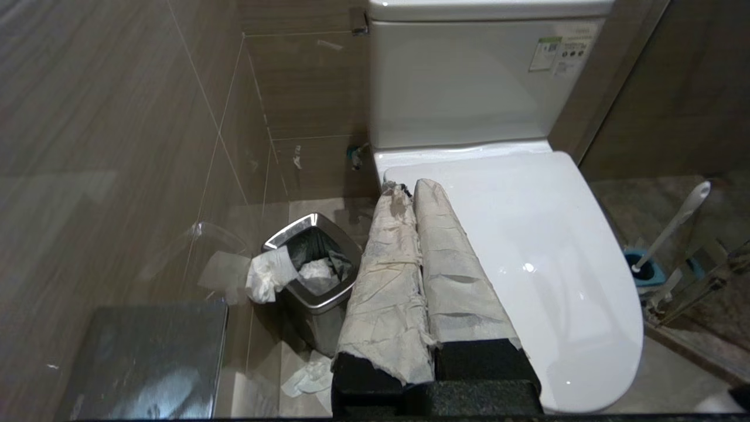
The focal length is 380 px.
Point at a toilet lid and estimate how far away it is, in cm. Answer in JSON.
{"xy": [524, 204], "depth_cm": 70.9}
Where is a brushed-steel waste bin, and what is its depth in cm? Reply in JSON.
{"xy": [311, 236], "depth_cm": 92.1}
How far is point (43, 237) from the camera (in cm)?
25.8
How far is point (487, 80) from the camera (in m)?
0.714
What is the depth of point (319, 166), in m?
1.213
